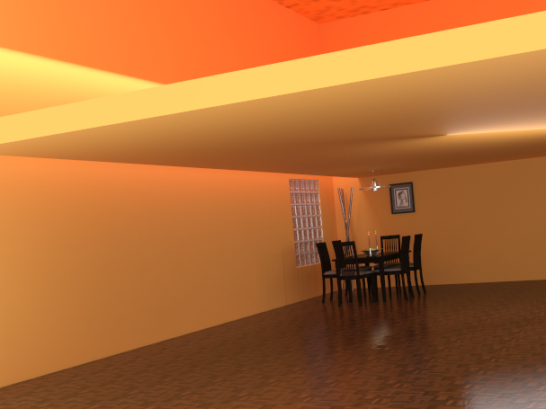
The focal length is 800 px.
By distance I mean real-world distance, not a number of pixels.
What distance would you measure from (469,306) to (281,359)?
323cm

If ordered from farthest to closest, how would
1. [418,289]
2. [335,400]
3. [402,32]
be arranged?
[402,32] → [418,289] → [335,400]

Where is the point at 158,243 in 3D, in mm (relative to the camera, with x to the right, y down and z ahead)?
(-1163, 394, 8071)

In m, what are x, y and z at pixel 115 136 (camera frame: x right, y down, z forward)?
(-1.03, -0.44, 5.19)

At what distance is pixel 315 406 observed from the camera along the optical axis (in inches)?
176

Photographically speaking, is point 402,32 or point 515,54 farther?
point 402,32

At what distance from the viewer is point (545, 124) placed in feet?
22.7

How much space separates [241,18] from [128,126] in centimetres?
578

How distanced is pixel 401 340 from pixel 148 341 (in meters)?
2.54

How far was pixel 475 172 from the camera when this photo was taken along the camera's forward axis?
11.7m

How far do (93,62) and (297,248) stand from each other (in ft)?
15.5

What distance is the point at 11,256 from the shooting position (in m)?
6.20

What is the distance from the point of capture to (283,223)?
10832 mm

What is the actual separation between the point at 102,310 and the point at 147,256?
895 mm

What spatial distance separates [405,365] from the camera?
5521 mm

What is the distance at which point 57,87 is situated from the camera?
690cm

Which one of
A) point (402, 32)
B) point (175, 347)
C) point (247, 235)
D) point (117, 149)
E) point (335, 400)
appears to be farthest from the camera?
point (402, 32)

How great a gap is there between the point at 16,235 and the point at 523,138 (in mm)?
5000

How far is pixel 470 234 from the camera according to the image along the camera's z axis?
38.4ft

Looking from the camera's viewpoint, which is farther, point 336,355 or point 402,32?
point 402,32

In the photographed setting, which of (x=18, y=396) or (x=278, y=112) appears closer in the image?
(x=278, y=112)

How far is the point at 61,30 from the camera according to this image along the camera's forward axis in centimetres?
704

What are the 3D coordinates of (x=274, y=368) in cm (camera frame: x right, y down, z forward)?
(1, 121, 580)
